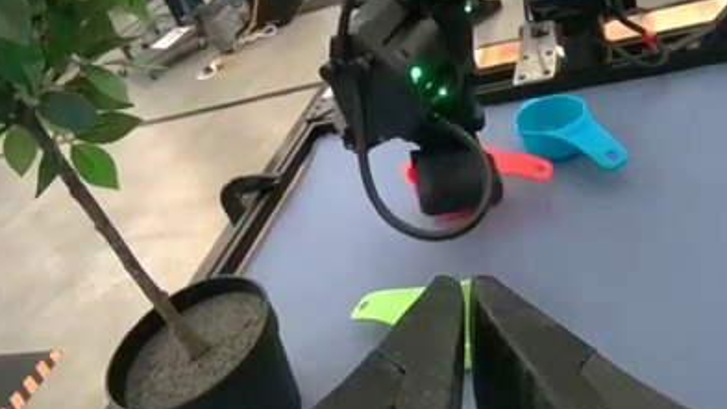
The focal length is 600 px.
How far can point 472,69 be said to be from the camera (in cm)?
44.6

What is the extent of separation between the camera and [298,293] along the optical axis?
1.977 feet

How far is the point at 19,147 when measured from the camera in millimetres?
344

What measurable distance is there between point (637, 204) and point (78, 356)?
2.570 metres

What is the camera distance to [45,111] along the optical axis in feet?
0.960

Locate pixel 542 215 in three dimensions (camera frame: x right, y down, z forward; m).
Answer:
(0.170, 0.010, 0.555)

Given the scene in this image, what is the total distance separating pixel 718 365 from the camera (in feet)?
1.218

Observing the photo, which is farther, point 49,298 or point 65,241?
point 65,241

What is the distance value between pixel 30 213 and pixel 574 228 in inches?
168.52

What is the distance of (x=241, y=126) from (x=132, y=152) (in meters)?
0.907

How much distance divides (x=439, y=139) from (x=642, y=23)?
1.562 feet

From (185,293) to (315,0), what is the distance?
19.007 ft

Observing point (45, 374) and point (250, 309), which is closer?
point (250, 309)

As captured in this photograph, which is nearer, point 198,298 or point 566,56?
point 198,298

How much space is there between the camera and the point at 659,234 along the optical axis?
0.480 meters

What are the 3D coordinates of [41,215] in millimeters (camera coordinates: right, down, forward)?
(-2047, 69, 3983)

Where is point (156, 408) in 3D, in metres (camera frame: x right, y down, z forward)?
(-0.131, 0.130, 0.393)

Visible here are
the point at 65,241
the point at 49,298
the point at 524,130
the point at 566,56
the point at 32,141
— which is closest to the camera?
the point at 32,141

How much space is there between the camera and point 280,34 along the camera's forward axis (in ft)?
17.762

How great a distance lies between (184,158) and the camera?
392.9 centimetres

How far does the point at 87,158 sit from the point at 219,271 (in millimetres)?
338

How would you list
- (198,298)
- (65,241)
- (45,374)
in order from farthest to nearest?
(65,241) > (45,374) > (198,298)

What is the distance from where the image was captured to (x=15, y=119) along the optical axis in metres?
0.294
